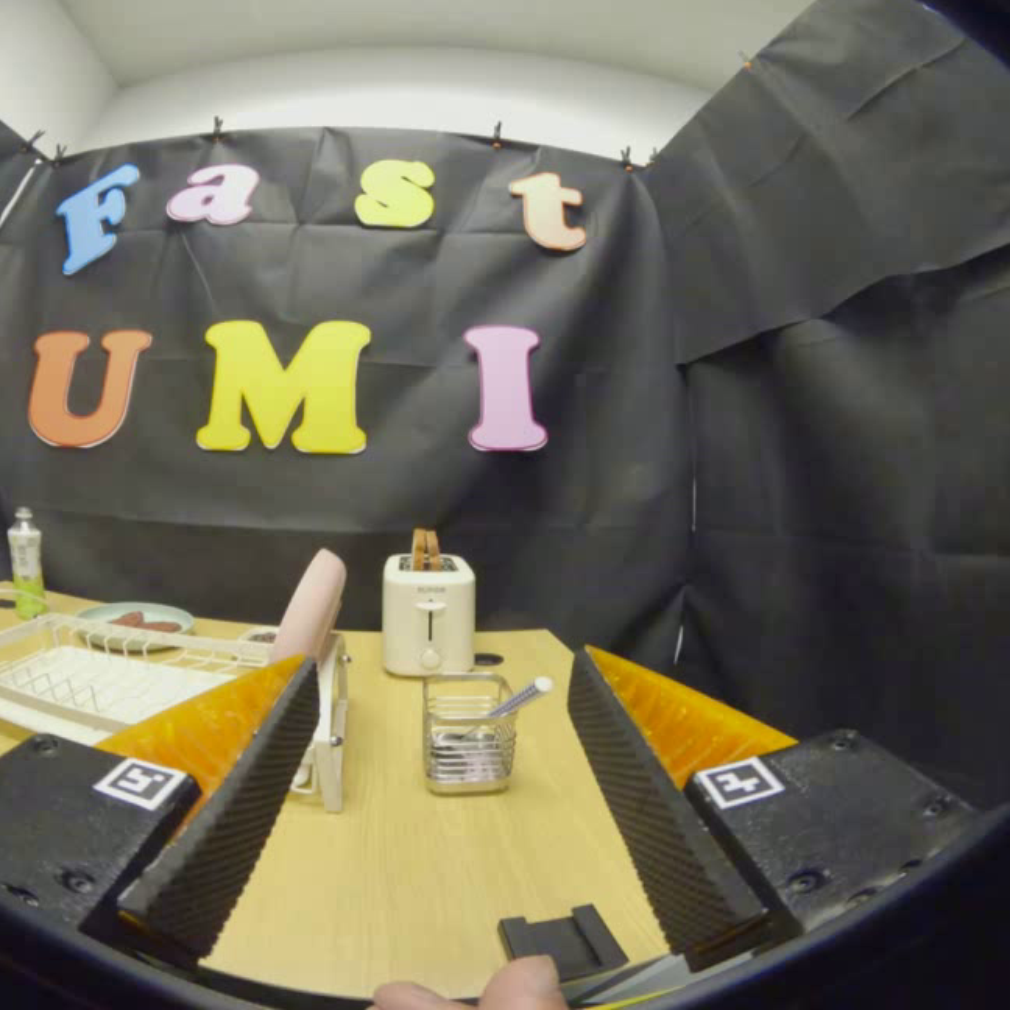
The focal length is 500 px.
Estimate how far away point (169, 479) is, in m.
0.89
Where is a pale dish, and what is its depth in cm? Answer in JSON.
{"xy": [134, 619], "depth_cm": 67.5}
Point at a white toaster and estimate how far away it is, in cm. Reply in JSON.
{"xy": [429, 614], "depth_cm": 61.9}
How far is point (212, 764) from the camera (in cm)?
7.6
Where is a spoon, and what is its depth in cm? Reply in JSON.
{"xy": [516, 700], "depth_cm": 33.1}
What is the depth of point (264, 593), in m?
0.90
